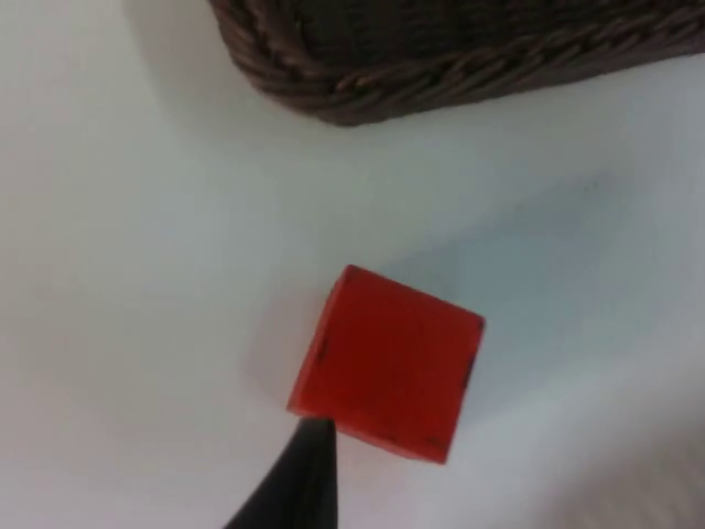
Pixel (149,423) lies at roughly 24 cm from the camera.
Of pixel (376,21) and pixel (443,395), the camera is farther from pixel (376,21).
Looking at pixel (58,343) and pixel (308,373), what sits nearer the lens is pixel (308,373).
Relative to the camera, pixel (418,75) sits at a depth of 21 cm.
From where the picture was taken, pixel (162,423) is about 24 cm away.
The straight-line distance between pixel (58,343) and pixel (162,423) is 5 cm.
